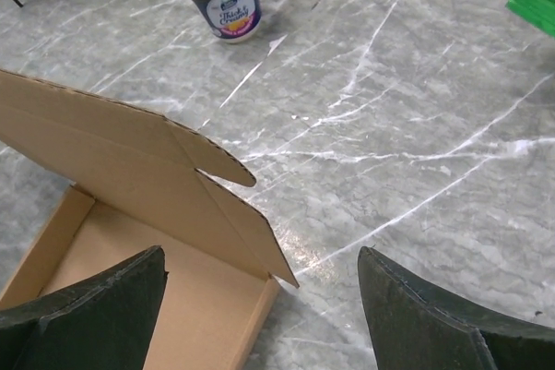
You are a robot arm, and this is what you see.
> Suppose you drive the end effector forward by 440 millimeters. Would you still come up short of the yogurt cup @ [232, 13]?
no
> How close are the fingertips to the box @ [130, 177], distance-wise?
about 95 millimeters
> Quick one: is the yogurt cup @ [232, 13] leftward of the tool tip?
yes
